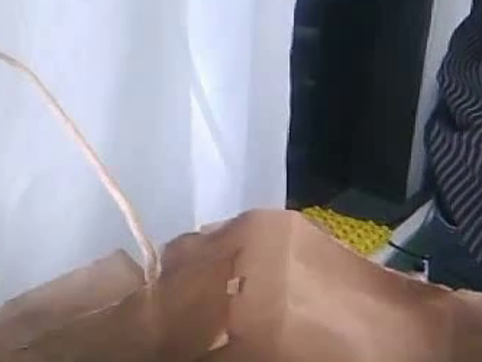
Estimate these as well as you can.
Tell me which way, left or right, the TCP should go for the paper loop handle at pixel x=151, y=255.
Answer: Left, judging by the image.
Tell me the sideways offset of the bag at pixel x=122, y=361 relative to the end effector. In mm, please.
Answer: 47 mm to the left, approximately.
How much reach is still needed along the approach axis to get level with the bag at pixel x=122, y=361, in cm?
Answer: Looks like 9 cm.
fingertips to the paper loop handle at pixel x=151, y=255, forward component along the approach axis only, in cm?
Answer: Approx. 10 cm.
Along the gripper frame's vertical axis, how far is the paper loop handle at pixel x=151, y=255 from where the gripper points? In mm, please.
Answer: It's 66 mm down.
